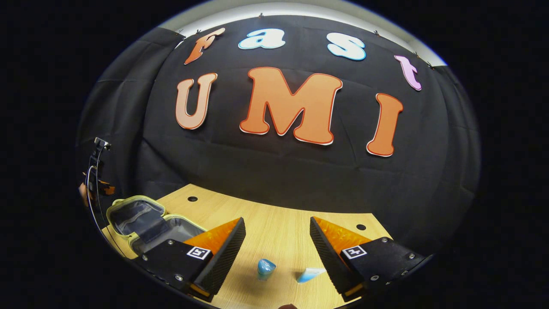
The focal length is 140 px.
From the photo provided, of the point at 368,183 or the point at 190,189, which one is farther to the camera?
the point at 190,189

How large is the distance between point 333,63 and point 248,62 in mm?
356

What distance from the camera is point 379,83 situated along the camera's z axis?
1.198ft

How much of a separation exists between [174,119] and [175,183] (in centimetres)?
43.4

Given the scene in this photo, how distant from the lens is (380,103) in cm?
39.1

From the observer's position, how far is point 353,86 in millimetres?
401

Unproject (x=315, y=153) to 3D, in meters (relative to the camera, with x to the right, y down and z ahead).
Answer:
(0.150, -0.017, 0.507)

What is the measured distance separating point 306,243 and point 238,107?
649 mm

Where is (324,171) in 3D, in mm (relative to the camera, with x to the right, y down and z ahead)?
(191, 59, 523)

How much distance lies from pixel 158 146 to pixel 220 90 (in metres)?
0.562

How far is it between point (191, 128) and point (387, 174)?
958 mm

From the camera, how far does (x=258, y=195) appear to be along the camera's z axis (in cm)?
62.0

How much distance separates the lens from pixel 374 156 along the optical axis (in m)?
0.464

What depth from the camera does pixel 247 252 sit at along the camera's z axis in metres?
0.334

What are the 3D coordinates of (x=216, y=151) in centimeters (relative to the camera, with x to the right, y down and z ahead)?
(-26.7, -3.2, 57.9)

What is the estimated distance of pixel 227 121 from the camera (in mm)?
530

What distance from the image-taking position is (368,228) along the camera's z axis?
0.456 meters

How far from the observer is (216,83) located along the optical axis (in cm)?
49.5

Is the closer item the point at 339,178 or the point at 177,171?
the point at 339,178

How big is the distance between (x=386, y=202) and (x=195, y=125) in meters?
1.062

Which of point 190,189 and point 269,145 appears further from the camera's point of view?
point 190,189
